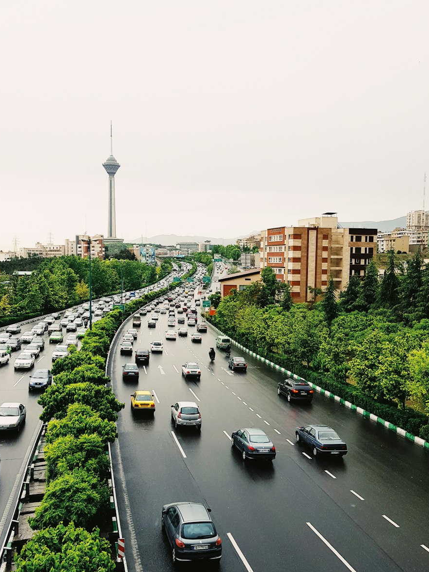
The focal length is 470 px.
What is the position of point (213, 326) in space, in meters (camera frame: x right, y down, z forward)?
(-0.16, 6.38, 72.66)

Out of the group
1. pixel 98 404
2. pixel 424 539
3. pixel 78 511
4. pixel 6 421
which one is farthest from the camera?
pixel 6 421

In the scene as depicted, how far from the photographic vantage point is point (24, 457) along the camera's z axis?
18634 millimetres

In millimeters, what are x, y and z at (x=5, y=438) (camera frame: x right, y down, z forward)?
(-9439, 6902, 20696)

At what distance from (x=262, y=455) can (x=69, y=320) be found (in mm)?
50570

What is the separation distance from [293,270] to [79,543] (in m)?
71.2

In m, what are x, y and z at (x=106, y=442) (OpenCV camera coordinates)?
(-3.61, 5.26, 15.44)

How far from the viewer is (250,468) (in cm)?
1873

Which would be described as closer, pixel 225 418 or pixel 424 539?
pixel 424 539

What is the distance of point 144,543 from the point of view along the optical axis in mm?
12802

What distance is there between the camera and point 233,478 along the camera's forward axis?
693 inches

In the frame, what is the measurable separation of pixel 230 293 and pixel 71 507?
6879 cm

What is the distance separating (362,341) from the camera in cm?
2897

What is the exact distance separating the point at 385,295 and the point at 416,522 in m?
46.7

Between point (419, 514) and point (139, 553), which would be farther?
point (419, 514)

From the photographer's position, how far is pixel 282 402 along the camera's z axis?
30.2m

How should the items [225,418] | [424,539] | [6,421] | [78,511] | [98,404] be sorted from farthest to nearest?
1. [225,418]
2. [6,421]
3. [98,404]
4. [424,539]
5. [78,511]

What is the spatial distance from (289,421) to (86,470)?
50.3ft

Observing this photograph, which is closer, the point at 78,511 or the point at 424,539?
the point at 78,511

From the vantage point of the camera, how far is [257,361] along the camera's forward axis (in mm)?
46768

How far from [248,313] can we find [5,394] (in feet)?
99.9

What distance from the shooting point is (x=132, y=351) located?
153 feet

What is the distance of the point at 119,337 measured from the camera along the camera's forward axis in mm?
56008
